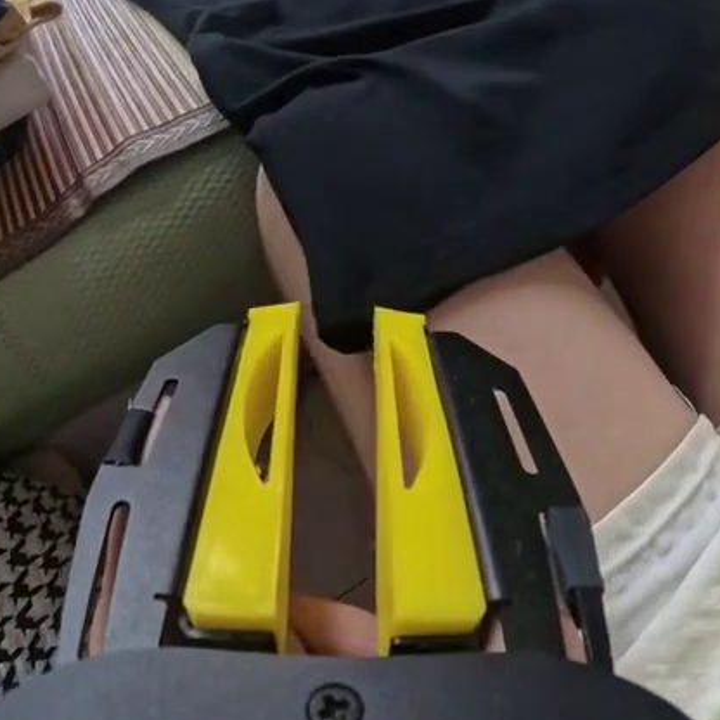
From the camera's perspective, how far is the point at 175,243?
39.9 centimetres

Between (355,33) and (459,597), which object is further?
(355,33)

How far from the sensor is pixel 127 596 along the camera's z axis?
0.205 feet

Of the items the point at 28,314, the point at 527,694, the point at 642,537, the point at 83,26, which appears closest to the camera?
the point at 527,694

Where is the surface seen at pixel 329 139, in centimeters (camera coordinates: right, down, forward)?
(-1.8, -13.2, 27.6)

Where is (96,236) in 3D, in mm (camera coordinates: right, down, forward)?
(-228, -106, 378)

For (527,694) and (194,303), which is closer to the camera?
(527,694)

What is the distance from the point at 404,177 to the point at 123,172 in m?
0.257

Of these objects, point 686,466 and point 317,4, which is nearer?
point 686,466

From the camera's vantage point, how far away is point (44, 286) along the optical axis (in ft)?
1.217

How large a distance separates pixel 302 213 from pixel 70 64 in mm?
402

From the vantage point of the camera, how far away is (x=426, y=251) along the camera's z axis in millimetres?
258

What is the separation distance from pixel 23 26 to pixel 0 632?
1.697 feet

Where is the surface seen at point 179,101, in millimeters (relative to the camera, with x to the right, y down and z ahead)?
(-167, -239, 397)

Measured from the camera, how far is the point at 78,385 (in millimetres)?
418

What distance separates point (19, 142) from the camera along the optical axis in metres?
0.404

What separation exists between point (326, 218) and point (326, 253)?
0.83 inches

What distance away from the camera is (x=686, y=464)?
8.68 inches

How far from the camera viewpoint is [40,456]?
0.549 metres

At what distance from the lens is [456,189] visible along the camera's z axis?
0.863 feet

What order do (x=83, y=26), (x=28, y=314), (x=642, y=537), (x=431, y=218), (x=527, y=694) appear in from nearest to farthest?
(x=527, y=694)
(x=642, y=537)
(x=431, y=218)
(x=28, y=314)
(x=83, y=26)

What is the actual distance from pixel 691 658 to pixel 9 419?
54.9 cm

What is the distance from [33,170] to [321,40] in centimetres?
30.6
